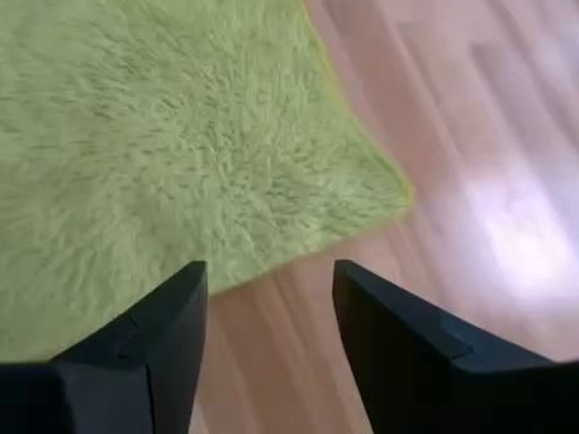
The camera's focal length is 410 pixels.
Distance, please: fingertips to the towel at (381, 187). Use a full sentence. The straight-line distance between the gripper tips and the towel at (381, 187) is 0.109 m.
